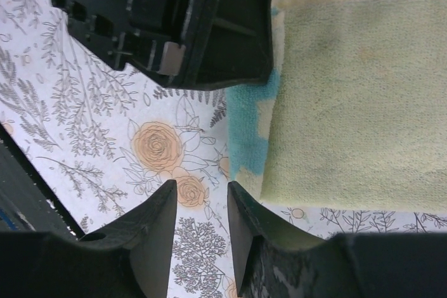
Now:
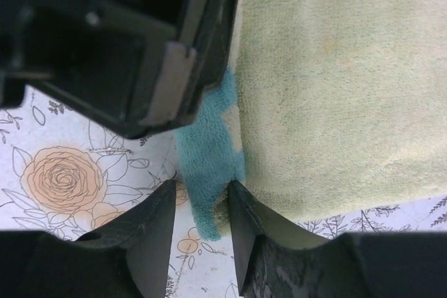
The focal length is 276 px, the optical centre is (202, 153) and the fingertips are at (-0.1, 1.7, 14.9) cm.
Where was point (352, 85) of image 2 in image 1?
[389, 92]
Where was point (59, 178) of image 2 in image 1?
[154, 144]
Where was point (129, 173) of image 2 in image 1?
[200, 147]
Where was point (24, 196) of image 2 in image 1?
[131, 154]
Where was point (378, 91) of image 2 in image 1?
[417, 99]
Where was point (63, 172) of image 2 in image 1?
[156, 140]
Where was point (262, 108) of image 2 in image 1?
[299, 104]
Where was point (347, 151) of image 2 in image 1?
[382, 152]
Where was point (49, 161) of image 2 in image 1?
[149, 131]
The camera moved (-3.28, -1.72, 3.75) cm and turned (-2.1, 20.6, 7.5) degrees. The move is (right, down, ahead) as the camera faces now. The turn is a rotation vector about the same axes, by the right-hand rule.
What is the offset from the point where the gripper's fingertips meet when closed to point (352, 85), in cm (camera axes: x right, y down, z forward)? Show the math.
Same point in image 1: (389, 92)
Lens distortion: small
With the camera's turn undone = (389, 92) rotated by (2.1, -20.6, -7.5) degrees = (261, 76)
Disparity in x = 261 − 352 = -91 px
Pixels from centre = 261 − 202 = 59 px
Depth = (focal length × move right − pixels from centre × move ahead) ÷ disparity = (276 × (-3.28) − 59 × 3.75) ÷ (-91) = (-905.28 − 221.25) ÷ (-91) = -1126.53 ÷ (-91) = 12.4 cm
Right of the camera = (x − centre x) × depth ÷ focal length = (352 − 202) × 12.4 ÷ 276 = 6.7 cm
Down from the camera = (y − centre y) × depth ÷ focal length = (85 − 153) × 12.4 ÷ 276 = -3.1 cm
Offset = (right, down, depth) − fingertips = (6.7, -3.1, 12.4) − (-0.1, 1.7, 14.9) = (6.8, -4.8, -2.5) cm
Between the fingers? no
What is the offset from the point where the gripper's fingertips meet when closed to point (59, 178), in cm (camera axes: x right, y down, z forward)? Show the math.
Same point in image 1: (154, 144)
Lens distortion: small
With the camera's turn undone = (154, 144) rotated by (2.1, -20.6, -7.5) degrees = (38, 146)
Disparity in y = 146 − 178 = -32 px
Pixels from centre = 146 − 153 = -7 px
Depth = (focal length × move down − pixels from centre × move ahead) ÷ disparity = (276 × (-1.72) − (-7) × 3.75) ÷ (-32) = (-474.72 − (-26.25)) ÷ (-32) = -448.47 ÷ (-32) = 14.0 cm
Right of the camera = (x − centre x) × depth ÷ focal length = (59 − 202) × 14.0 ÷ 276 = -7.3 cm
Down from the camera = (y − centre y) × depth ÷ focal length = (178 − 153) × 14.0 ÷ 276 = 1.3 cm
Offset = (right, down, depth) − fingertips = (-7.3, 1.3, 14.0) − (-0.1, 1.7, 14.9) = (-7.2, -0.4, -0.9) cm
Between the fingers? no
